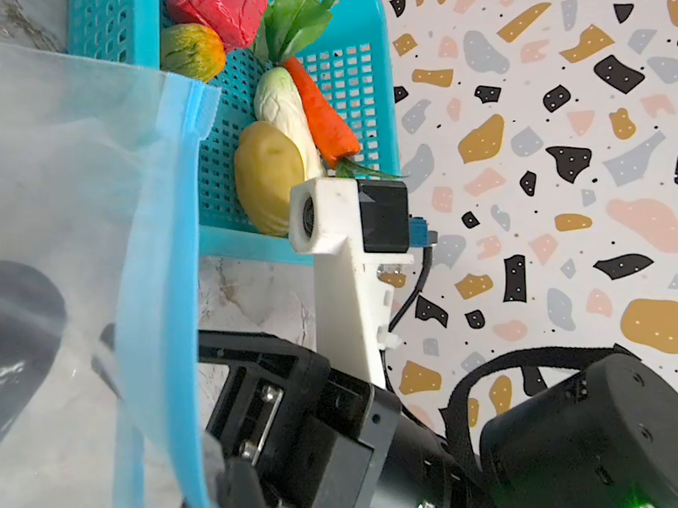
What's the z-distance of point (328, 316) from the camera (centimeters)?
24.4
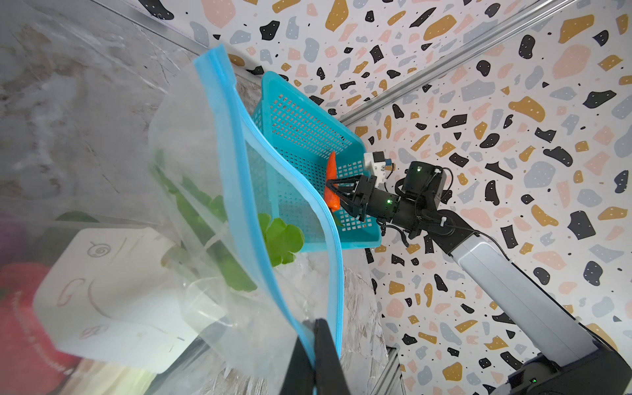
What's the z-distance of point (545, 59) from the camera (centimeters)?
50.8
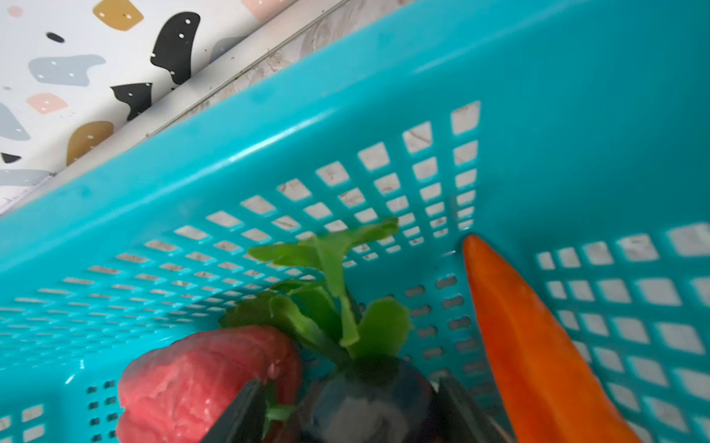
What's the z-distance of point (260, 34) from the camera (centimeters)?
21.5
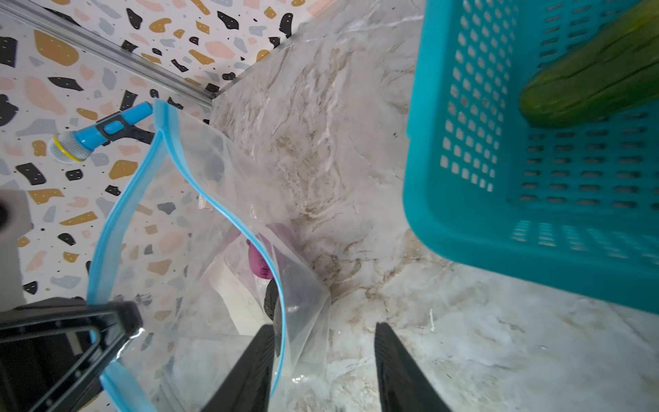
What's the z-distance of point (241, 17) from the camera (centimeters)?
45.0
